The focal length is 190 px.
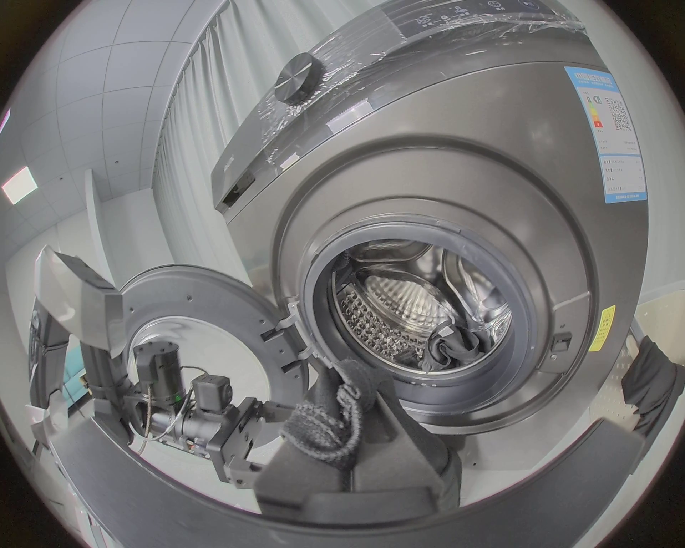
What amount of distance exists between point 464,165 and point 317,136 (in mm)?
141

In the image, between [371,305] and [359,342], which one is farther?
[371,305]

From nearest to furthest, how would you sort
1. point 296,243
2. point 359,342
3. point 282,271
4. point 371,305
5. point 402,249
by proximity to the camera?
1. point 296,243
2. point 282,271
3. point 359,342
4. point 402,249
5. point 371,305

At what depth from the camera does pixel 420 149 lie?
5.19 inches

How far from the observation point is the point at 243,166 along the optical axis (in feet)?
0.759

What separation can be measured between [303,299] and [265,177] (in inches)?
7.67

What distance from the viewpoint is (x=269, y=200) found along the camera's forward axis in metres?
0.241

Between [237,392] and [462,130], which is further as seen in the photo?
[237,392]

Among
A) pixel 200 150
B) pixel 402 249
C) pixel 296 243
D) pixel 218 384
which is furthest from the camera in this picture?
pixel 200 150

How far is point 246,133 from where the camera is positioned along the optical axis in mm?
215

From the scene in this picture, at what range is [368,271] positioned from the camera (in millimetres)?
584

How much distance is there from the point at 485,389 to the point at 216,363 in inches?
17.46

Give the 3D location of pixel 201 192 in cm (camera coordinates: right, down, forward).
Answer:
(-129.2, -73.5, 134.4)

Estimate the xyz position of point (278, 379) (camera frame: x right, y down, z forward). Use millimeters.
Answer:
(-126, 207, 321)

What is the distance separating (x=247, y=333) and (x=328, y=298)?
16.2 cm

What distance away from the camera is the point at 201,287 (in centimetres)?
26.1

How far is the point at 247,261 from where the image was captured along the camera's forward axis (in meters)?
0.351

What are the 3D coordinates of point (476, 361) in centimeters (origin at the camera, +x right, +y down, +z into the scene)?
(23.1, 15.4, 26.2)

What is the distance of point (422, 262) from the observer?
0.465 meters

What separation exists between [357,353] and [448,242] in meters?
0.307

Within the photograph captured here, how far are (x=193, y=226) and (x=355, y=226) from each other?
228.9cm

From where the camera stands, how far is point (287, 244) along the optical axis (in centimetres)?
27.4

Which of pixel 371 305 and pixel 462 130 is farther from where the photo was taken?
pixel 371 305
